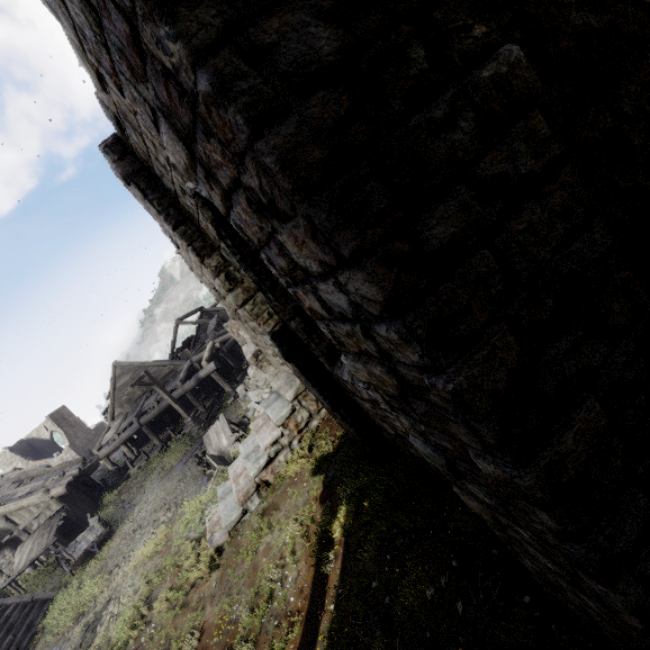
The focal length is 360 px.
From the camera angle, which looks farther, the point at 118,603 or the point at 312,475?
the point at 118,603

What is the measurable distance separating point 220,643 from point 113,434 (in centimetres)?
2054

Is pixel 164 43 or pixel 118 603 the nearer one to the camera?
pixel 164 43

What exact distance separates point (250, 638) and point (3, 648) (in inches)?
492

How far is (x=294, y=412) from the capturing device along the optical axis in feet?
34.2

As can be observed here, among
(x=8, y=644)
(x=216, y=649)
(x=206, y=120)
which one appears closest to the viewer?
(x=206, y=120)

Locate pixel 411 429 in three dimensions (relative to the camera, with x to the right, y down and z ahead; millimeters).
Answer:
(701, 859, 2965)

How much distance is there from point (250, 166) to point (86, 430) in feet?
170

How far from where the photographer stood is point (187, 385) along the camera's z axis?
2227cm

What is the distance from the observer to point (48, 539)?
1877cm

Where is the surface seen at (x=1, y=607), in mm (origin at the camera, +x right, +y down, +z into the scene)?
(-12879, 11263, 13742)

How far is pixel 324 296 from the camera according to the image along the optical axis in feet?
7.21

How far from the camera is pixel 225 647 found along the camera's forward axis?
7.16m

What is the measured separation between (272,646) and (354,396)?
184 inches

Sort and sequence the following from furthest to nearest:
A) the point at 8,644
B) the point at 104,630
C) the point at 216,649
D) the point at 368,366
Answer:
1. the point at 8,644
2. the point at 104,630
3. the point at 216,649
4. the point at 368,366

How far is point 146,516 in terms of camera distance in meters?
15.4

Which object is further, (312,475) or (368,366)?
(312,475)

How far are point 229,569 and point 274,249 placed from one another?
9.34m

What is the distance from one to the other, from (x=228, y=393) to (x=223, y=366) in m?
5.03

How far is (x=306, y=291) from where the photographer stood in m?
2.42

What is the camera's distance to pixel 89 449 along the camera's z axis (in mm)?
40247

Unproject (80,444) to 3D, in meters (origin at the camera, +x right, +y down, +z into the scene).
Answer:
(-27.70, 13.58, 39.62)

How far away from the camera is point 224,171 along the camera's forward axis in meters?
1.96
